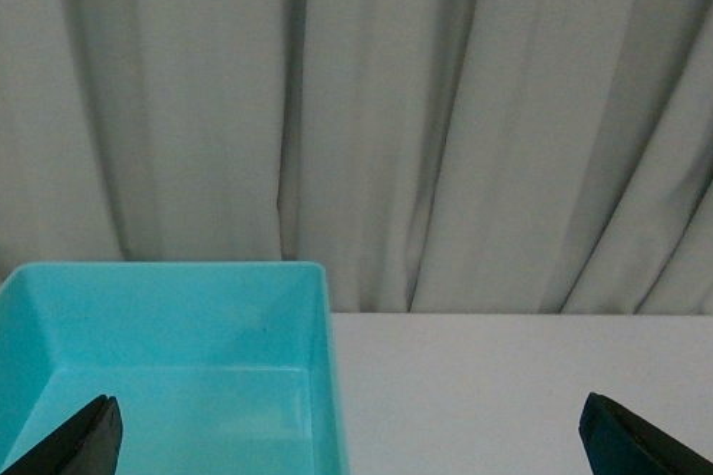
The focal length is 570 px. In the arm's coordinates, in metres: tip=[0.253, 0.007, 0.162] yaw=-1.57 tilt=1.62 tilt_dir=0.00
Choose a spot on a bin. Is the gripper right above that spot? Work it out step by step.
Bin: pixel (326, 359)
Going straight down, the gripper lands: below the picture
Offset right in the picture: about 0.018 m
Offset up in the picture: about 0.219 m
Picture right, in the arm's axes = (cos(yaw), sin(yaw)) = (cos(-1.57), sin(-1.57)) = (0.001, -1.000)
Picture up, in the arm's axes = (-sin(yaw), cos(yaw)) = (1.000, 0.001)
Move = offset right * picture right + offset up * picture up = 0.018 * (0.001, -1.000) + 0.219 * (1.000, 0.001) = (0.219, -0.018) m
Target = tip + move = (0.253, 0.007) + (0.219, -0.018) = (0.472, -0.011) m
Distance to move = sqrt(0.219^2 + (-0.018)^2) = 0.220 m
Lined up (within 0.02 m)? 0.220 >= 0.02, so no
